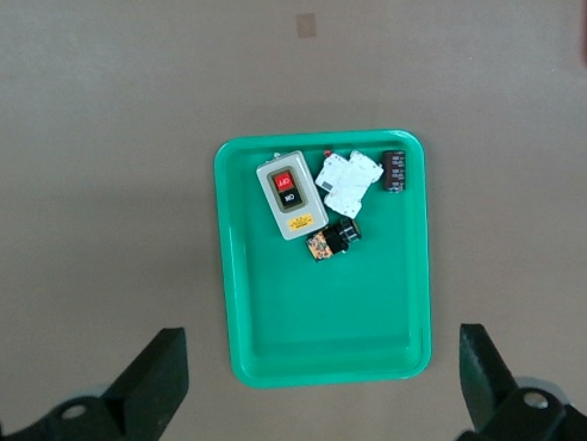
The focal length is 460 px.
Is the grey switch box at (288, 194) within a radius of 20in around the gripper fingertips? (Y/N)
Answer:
Y
